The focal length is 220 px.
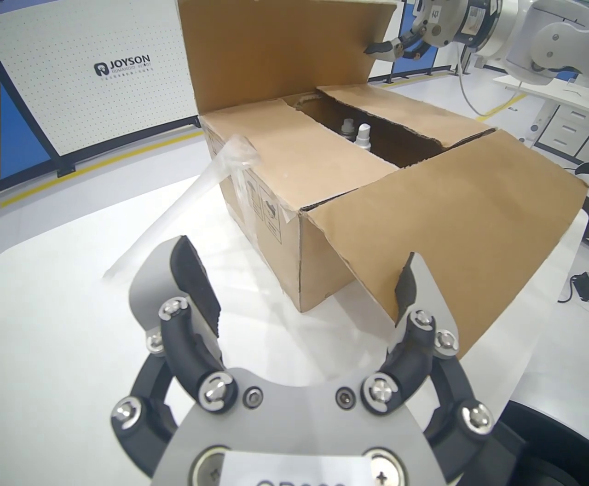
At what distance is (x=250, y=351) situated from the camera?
0.245 m

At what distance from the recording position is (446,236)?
5.86 inches

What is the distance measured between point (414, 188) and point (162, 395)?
0.657 ft

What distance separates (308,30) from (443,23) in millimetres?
172

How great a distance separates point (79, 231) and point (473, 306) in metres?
0.552

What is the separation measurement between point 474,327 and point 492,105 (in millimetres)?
4201

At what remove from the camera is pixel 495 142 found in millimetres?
232

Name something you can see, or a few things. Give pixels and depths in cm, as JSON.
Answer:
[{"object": "bottles", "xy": [364, 137], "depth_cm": 30.0}, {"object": "box", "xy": [276, 157], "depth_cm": 20.6}]

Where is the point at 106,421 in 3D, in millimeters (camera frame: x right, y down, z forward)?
(-192, 178, 201)

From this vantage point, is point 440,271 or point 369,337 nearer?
point 440,271

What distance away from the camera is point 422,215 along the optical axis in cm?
15.9

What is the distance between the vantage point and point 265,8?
0.220m

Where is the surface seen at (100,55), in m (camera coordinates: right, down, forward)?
(-1.507, -1.427, 1.499)

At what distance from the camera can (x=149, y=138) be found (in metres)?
2.053

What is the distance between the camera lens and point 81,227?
0.377 metres

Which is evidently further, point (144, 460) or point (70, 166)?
point (70, 166)

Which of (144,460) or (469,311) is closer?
(144,460)

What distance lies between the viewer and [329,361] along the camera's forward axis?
0.782ft
